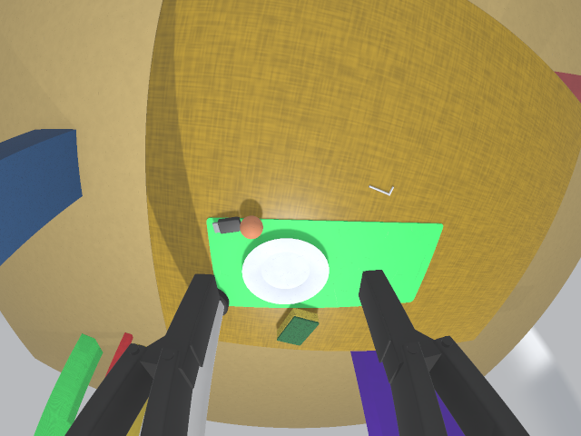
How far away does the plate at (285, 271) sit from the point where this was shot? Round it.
roughly 0.50m
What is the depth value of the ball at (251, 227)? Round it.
roughly 0.41m
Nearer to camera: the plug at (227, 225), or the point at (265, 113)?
the point at (265, 113)
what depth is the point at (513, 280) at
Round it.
roughly 0.59m
